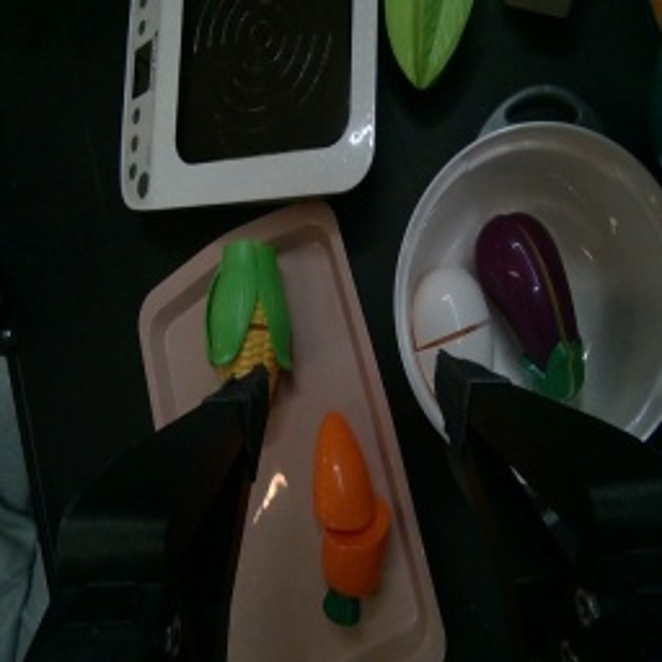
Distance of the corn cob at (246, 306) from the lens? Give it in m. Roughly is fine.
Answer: 0.22
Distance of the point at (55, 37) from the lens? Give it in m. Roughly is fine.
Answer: 0.35
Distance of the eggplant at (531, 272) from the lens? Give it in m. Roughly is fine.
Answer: 0.19
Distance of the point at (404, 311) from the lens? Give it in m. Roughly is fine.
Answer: 0.19
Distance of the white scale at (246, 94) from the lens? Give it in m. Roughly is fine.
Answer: 0.24
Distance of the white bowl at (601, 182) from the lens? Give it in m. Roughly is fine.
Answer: 0.17
